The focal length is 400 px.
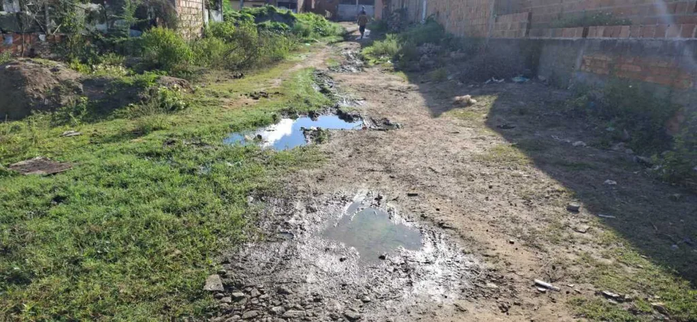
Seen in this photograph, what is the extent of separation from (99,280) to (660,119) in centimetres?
599

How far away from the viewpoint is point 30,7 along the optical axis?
27.0 feet

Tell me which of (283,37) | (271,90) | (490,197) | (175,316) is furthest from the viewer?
(283,37)

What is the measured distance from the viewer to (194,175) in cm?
401

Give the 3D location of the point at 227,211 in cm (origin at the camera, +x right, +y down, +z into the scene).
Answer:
(-103, 43, 337)

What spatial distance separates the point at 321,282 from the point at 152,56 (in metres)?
8.14

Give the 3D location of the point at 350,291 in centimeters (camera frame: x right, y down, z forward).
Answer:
(2, 82, 253)

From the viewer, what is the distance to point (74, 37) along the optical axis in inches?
350

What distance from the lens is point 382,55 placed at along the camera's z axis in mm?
14211

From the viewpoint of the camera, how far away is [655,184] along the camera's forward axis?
392 centimetres

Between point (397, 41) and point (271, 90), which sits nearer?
point (271, 90)

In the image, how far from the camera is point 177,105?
640cm

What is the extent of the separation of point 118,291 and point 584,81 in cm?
734

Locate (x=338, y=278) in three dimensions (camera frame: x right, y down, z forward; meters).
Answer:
(-0.07, 0.78, 2.65)

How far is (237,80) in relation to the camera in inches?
367

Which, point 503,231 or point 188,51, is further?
point 188,51

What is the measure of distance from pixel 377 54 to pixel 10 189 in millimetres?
12285

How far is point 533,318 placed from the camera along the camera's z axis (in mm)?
2293

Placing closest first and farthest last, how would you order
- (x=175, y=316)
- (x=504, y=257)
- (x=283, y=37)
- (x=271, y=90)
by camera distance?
(x=175, y=316) < (x=504, y=257) < (x=271, y=90) < (x=283, y=37)

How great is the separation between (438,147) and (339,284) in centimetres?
309

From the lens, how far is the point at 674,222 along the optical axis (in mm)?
3205

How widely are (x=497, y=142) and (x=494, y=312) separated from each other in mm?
3375
